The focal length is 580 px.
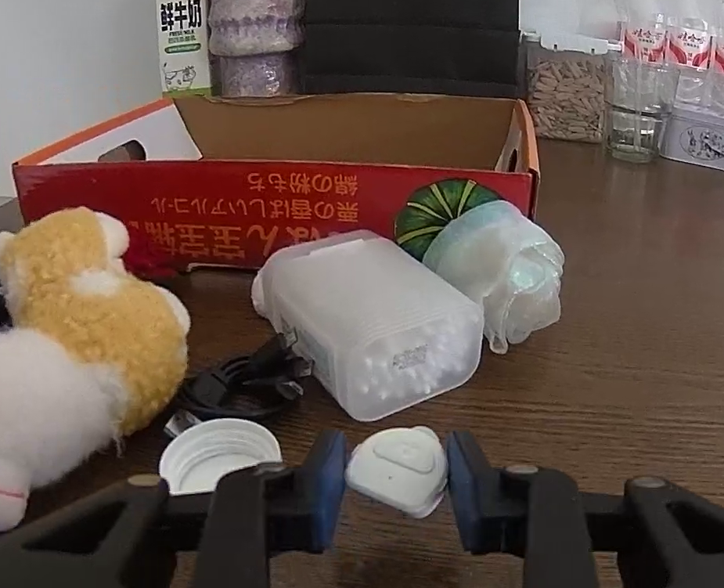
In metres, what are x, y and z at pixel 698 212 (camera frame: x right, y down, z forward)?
(0.291, -0.072, 0.443)

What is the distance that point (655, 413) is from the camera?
0.22m

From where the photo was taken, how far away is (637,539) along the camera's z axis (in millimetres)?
76

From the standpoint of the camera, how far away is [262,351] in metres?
0.23

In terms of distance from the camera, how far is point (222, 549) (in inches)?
2.77

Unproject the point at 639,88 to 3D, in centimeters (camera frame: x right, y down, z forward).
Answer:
(31.7, -24.0, 59.0)

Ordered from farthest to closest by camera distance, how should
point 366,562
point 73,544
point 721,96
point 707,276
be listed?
point 721,96
point 707,276
point 366,562
point 73,544

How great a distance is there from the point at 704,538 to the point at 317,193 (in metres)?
0.26

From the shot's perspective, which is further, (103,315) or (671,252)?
(671,252)

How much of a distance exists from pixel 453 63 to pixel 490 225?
1.492 feet

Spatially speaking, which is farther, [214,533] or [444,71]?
[444,71]

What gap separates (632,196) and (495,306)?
31.5 cm

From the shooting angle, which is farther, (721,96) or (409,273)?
(721,96)

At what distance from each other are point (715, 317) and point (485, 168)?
26.2 centimetres

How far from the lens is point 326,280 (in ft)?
0.80

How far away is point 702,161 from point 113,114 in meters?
0.90

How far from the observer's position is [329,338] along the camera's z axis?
218 millimetres

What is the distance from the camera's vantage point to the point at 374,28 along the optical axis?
2.104 feet

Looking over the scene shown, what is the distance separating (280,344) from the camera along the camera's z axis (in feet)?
0.75

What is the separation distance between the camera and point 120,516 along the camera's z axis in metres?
0.08

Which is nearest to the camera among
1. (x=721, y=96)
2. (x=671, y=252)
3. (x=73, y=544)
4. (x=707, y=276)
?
(x=73, y=544)

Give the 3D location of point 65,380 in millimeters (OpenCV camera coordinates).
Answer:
(-98, 28, 172)

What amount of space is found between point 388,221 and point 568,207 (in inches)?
8.38
